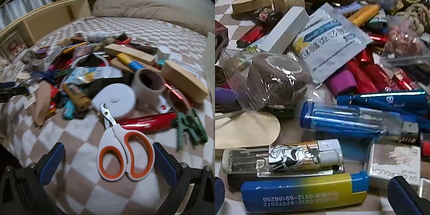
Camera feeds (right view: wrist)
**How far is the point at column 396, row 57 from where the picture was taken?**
19.7 cm

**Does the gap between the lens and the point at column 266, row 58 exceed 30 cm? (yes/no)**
no

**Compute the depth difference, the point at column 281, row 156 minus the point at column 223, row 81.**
-4.2 cm

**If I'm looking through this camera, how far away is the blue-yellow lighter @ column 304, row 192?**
10.7 cm

